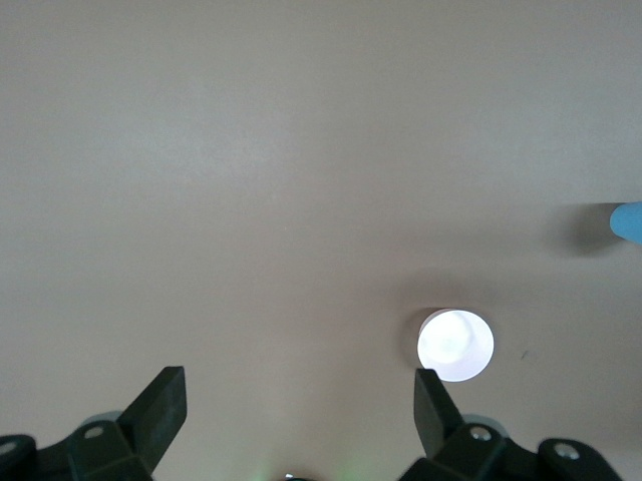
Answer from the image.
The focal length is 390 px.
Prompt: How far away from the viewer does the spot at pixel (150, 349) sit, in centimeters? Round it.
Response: Estimated at 67 centimeters.

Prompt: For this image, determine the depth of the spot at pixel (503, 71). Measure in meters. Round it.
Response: Roughly 0.58 meters.

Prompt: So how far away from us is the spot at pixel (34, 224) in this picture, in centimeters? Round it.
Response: Estimated at 64 centimeters.

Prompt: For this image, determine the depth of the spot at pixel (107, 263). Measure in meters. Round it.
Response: Looks like 0.65 meters.

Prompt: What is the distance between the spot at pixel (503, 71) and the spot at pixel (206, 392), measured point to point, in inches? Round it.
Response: Straight line: 28 inches.

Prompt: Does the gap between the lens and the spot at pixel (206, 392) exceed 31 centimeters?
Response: yes

